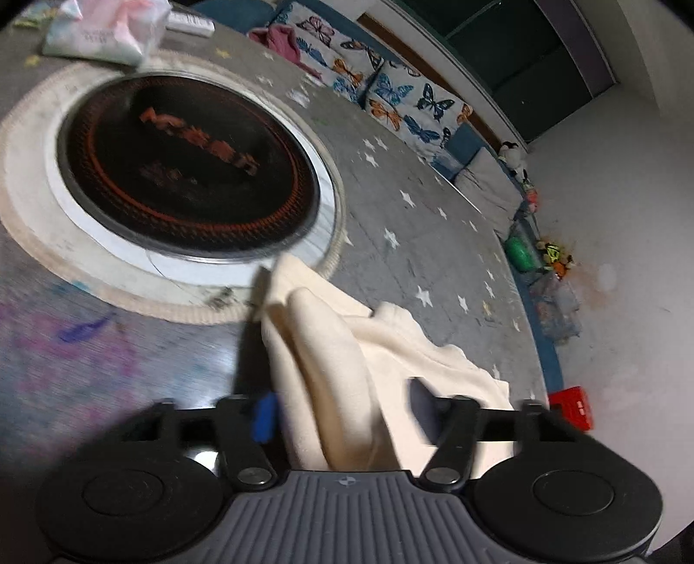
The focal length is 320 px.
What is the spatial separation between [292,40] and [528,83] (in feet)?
7.16

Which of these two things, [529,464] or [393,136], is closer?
[529,464]

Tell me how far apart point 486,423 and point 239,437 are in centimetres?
7.0

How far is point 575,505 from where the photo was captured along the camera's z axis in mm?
41

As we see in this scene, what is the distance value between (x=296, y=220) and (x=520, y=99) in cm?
302.8

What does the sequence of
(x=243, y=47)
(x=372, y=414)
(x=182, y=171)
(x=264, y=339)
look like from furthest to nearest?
(x=243, y=47) > (x=182, y=171) > (x=264, y=339) > (x=372, y=414)

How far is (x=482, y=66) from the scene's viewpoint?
6.390 feet

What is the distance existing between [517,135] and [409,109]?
4.972ft

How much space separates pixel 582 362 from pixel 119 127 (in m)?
2.29

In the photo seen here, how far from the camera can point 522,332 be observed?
49.4 cm

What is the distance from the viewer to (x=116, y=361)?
0.11 metres

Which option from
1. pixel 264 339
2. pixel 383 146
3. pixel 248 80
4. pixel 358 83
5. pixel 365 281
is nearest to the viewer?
pixel 264 339

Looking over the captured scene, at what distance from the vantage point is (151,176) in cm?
16.7

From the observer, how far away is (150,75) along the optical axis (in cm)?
19.9

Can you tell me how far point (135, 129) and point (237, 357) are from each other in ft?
0.61

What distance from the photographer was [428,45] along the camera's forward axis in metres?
1.68

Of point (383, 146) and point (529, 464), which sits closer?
point (529, 464)

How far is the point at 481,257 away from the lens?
51.5 cm

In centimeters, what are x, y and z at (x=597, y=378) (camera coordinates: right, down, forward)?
(154.8, 45.8, 153.1)

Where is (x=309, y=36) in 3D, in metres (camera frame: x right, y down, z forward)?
(-0.189, -1.288, 1.139)

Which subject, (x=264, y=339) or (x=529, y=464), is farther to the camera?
(x=264, y=339)

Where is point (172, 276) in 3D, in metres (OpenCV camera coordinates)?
(-0.094, -0.015, 0.152)

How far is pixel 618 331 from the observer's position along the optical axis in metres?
1.50
